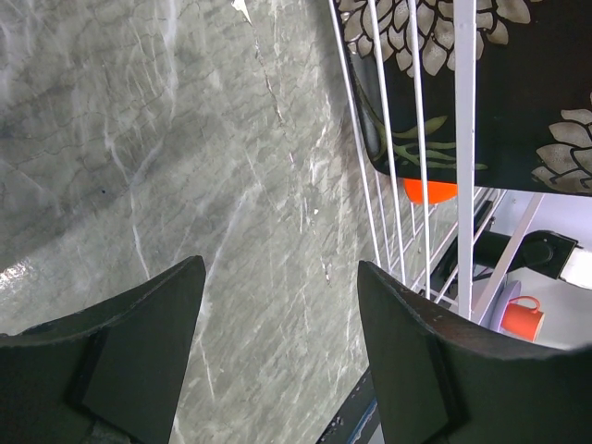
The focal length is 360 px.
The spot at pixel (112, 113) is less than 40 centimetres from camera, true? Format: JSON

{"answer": true}

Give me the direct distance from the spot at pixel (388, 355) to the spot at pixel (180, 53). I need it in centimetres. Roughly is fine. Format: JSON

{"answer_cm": 18}

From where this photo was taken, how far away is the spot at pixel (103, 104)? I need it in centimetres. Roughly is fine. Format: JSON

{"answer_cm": 17}

